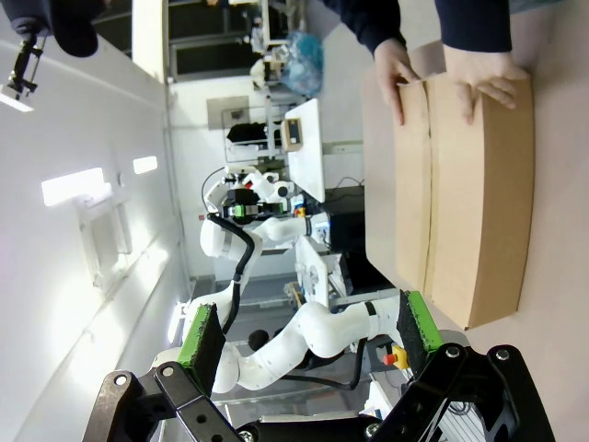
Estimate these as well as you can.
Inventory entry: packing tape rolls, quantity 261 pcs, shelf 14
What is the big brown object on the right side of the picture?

A cardboard box

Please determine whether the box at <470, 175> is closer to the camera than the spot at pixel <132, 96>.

Yes.

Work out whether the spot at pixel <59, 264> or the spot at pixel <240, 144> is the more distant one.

the spot at pixel <240, 144>

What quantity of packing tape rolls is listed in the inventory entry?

261 pcs

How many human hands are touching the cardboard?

Two

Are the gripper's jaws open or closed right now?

Open

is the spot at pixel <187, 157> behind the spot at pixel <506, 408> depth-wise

Yes.

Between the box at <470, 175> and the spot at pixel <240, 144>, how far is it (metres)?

Close to 5.80 metres.

